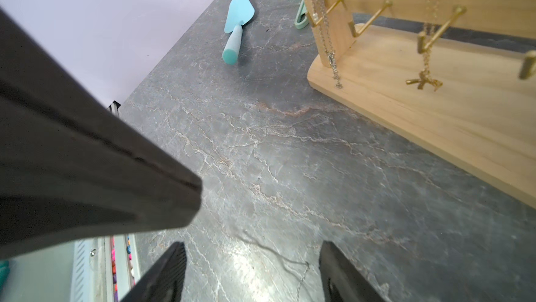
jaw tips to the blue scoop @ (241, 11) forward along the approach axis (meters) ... 0.418
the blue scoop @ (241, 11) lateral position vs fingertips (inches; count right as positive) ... -0.9
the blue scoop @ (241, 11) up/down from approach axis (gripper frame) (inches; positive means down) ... -4.7
